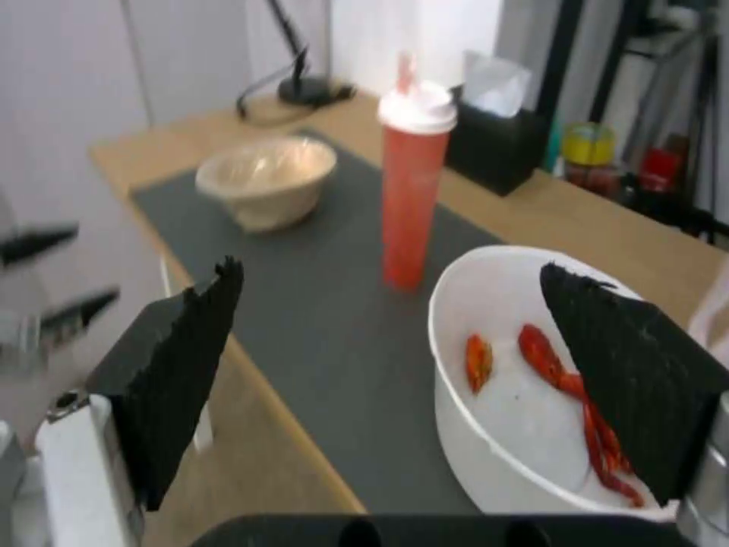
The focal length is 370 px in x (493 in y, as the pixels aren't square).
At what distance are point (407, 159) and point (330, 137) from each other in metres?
0.421

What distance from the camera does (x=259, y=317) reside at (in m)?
0.458

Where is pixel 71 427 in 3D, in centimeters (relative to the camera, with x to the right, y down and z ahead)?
(-5.5, 2.2, 6.8)

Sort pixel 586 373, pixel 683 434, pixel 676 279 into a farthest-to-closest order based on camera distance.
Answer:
pixel 676 279 > pixel 586 373 > pixel 683 434

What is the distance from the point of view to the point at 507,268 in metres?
0.419

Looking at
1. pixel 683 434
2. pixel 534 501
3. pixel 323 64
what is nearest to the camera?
pixel 683 434

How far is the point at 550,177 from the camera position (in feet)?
2.484

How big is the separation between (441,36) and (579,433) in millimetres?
723

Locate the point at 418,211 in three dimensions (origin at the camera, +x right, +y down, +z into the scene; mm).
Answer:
(64, -56, 453)

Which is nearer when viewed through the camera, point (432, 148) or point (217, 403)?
point (432, 148)

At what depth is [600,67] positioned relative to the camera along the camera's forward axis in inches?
46.82

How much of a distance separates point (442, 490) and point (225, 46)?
53.04 inches

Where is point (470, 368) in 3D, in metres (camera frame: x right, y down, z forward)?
(0.116, 0.080, 0.408)

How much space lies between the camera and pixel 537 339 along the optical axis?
0.420 meters

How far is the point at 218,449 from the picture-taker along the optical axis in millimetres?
1241

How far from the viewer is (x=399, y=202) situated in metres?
0.445

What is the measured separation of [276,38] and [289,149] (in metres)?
0.806

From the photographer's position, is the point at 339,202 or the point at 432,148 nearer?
the point at 432,148

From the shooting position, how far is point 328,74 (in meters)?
1.171

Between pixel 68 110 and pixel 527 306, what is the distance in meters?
1.249

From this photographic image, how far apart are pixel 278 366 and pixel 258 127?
533 mm

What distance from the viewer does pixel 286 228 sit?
1.884 ft

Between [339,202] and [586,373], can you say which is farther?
[339,202]
